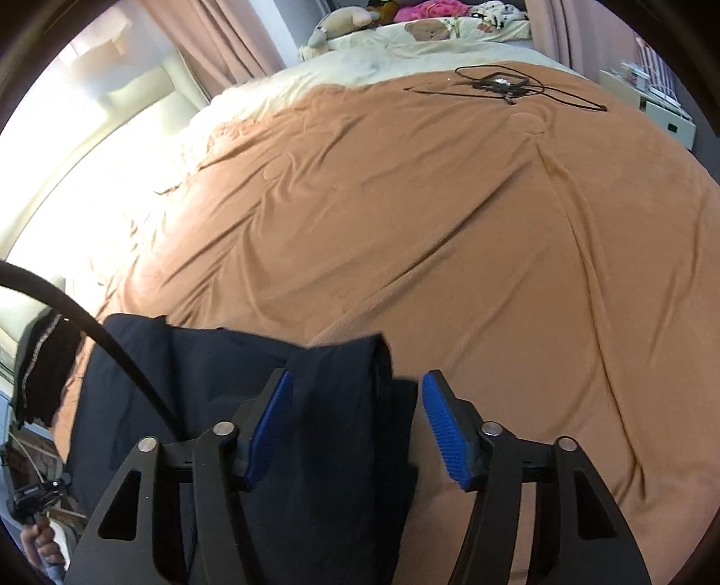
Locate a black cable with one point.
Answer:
(85, 324)

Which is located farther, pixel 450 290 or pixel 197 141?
pixel 197 141

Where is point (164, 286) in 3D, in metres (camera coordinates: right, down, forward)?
(-0.289, -0.022, 0.352)

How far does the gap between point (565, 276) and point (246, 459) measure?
0.734ft

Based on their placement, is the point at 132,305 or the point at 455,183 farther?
the point at 132,305

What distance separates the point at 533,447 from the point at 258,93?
111.1 cm

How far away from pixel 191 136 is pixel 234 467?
1.13m

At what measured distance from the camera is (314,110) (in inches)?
20.01

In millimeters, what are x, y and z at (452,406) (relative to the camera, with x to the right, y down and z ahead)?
(32, 35, 85)

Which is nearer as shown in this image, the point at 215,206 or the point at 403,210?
the point at 403,210

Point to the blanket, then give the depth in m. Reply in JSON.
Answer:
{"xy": [450, 216], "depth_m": 0.232}

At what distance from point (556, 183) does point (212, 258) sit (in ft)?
1.36

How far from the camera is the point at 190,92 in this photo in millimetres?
983

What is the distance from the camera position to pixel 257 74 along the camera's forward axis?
104.9 cm

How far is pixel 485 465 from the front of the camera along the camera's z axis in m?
0.06

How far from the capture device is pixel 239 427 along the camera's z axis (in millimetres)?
74

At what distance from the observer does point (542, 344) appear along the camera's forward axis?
153 millimetres

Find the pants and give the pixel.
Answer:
(330, 435)

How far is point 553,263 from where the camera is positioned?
7.02 inches

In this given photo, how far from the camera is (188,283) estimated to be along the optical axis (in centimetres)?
32.5
